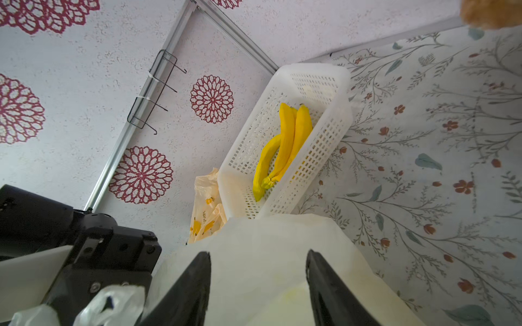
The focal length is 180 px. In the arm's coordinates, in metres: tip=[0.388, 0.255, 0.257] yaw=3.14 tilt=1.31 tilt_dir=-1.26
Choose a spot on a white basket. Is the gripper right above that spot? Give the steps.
White basket: at (310, 84)
Where the gripper would land: (416, 298)
Error right in the image ≈ -0.008 m
Error up in the image ≈ 0.364 m
Image right, in the arm's axes = (cos(yaw), sin(yaw)) = (cos(3.14), sin(3.14)) = (-1.000, 0.002)
Image up, in the arm's axes = (-sin(yaw), cos(yaw)) = (-0.002, -1.000)
Move = error right * image right + error up * image up = -0.008 * (-1.000, 0.002) + 0.364 * (-0.002, -1.000) = (0.007, -0.364) m
Target = tip + move = (0.388, 0.255) + (0.007, -0.364) = (0.395, -0.109) m
Distance to move = sqrt(0.007^2 + (-0.364)^2) = 0.364 m
Lined up (within 0.02 m)? 0.364 >= 0.02, so no
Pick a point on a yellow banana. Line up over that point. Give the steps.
Yellow banana: at (270, 147)
Where the gripper would land: (416, 298)
Error right in the image ≈ -0.184 m
Error up in the image ≈ 0.334 m
Image right, in the arm's axes = (cos(yaw), sin(yaw)) = (cos(3.14), sin(3.14)) = (-1.000, 0.002)
Image up, in the arm's axes = (-sin(yaw), cos(yaw)) = (-0.002, -1.000)
Move = error right * image right + error up * image up = -0.184 * (-1.000, 0.002) + 0.334 * (-0.002, -1.000) = (0.183, -0.334) m
Target = tip + move = (0.388, 0.255) + (0.183, -0.334) = (0.571, -0.079) m
Distance to move = sqrt(0.183^2 + (-0.334)^2) = 0.381 m
Lined up to begin with (within 0.02 m)? 0.381 >= 0.02, so no
